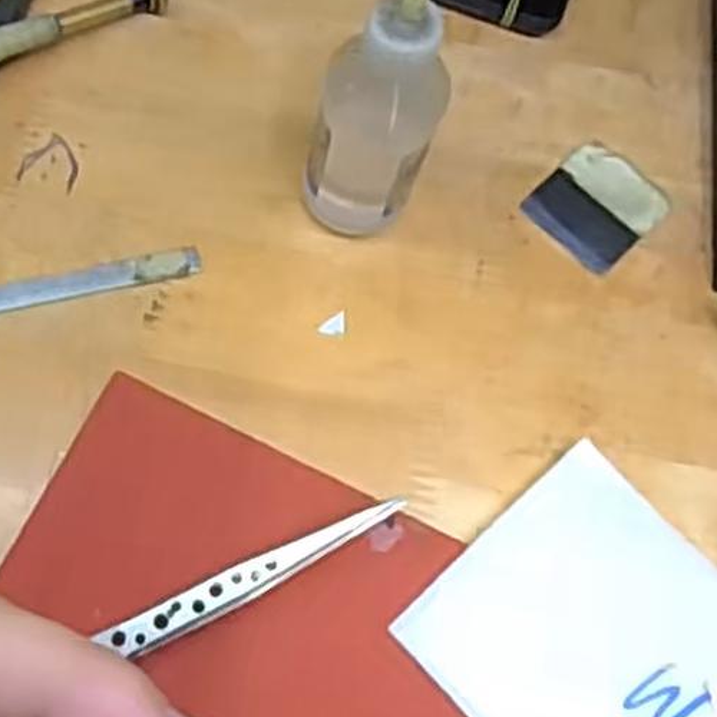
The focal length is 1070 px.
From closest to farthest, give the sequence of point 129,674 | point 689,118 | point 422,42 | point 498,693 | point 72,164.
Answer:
point 129,674 → point 422,42 → point 498,693 → point 72,164 → point 689,118

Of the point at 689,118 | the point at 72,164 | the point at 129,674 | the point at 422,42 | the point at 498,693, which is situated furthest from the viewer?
the point at 689,118

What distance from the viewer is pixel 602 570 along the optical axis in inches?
12.22

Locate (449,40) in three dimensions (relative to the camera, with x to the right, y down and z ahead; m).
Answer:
(0.032, -0.113, 0.383)

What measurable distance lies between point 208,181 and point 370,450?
10.3 centimetres

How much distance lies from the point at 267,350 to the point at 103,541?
0.250 ft

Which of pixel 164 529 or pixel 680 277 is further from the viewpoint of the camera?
pixel 680 277

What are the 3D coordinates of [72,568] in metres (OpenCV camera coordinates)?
(-0.079, 0.058, 0.293)

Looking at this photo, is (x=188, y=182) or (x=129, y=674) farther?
(x=188, y=182)

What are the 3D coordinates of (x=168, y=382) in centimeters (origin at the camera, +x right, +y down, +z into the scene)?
(-5.7, 0.7, 31.8)

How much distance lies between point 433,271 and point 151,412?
102mm

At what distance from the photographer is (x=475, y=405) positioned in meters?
0.335

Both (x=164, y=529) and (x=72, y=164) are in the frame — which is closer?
(x=164, y=529)

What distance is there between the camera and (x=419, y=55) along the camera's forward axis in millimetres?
271

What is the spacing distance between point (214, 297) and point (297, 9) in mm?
114

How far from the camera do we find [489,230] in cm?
35.8

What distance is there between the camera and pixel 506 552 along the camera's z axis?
0.308 metres

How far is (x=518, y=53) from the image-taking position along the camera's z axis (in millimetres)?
383

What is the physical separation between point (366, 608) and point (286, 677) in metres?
0.028

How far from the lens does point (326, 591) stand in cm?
30.1

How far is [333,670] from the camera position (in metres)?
0.295

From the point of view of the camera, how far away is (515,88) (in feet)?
1.242

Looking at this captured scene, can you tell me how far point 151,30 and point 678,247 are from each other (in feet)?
0.628
